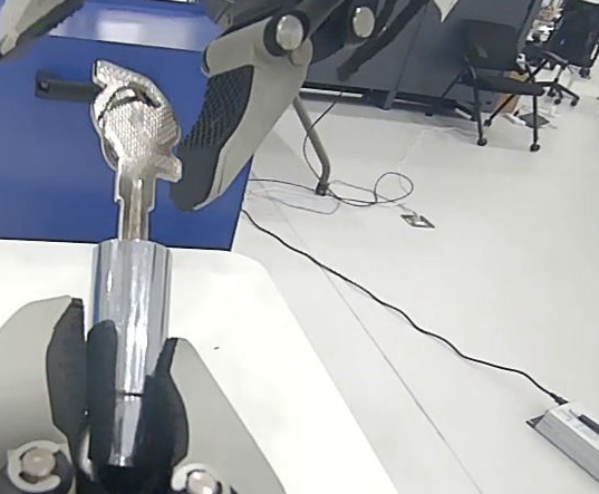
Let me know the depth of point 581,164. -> 15 feet
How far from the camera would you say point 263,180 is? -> 9 feet
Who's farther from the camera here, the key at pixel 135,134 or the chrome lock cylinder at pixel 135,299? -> the key
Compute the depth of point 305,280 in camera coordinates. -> 7 feet
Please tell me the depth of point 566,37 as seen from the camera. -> 21 feet
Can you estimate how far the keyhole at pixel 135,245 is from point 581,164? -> 16 feet
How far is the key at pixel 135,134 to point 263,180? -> 9 feet
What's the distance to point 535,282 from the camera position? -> 8 feet
